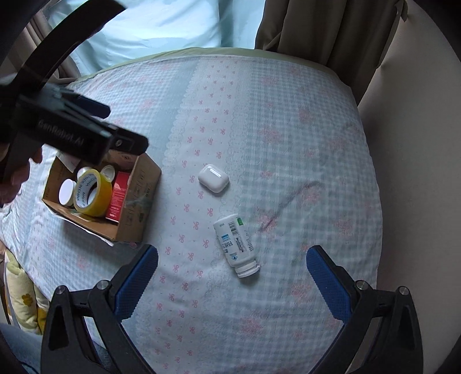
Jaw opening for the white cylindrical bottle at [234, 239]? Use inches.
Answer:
roughly 1.8 inches
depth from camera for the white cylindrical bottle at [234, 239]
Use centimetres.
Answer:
Approximately 28.2 centimetres.
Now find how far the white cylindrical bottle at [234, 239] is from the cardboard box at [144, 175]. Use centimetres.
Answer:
~20.0 centimetres
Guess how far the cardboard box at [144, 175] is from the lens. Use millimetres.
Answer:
303 millimetres.
